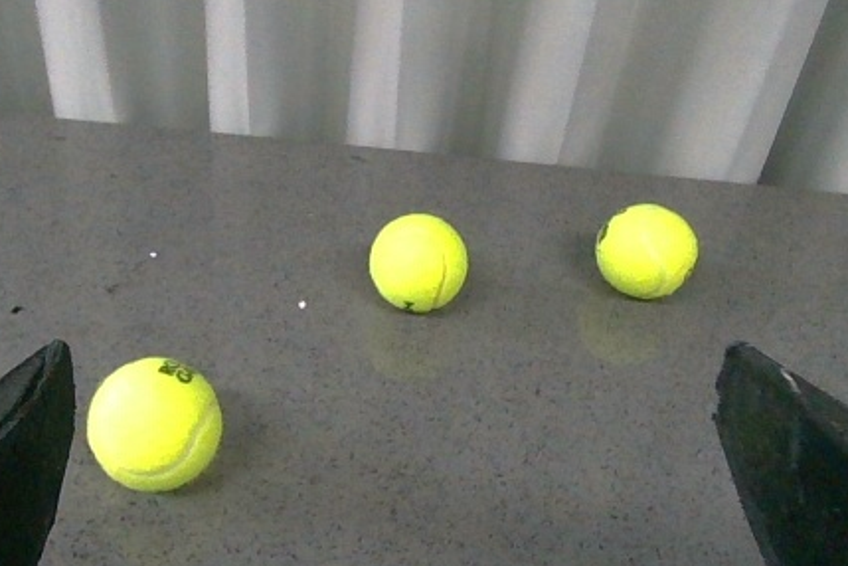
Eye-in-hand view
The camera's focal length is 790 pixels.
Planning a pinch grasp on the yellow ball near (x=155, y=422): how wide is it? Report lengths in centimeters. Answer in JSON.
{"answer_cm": 6.5}

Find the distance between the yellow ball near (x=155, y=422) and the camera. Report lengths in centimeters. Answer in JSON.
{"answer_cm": 37.3}

